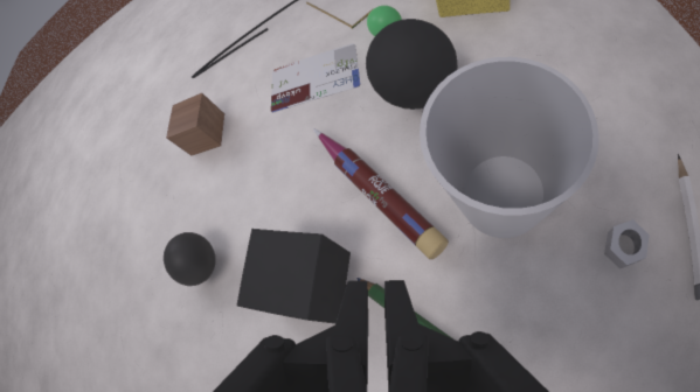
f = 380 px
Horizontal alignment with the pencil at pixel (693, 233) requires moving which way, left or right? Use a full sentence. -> Compared with the jaws, the pencil at pixel (693, 233) is off to the right.
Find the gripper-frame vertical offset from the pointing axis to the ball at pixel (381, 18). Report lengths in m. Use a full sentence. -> The up/down move of the end effector in its own frame that lines it up with the ball at pixel (381, 18) is 0.106 m up.
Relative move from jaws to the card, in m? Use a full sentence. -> The arm brings its fingertips to the card by translating the gripper 0.053 m left, 0.055 m up and 0.252 m forward.
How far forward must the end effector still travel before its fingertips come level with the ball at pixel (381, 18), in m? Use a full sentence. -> The remaining forward travel before the fingers are even with the ball at pixel (381, 18) is 0.235 m.
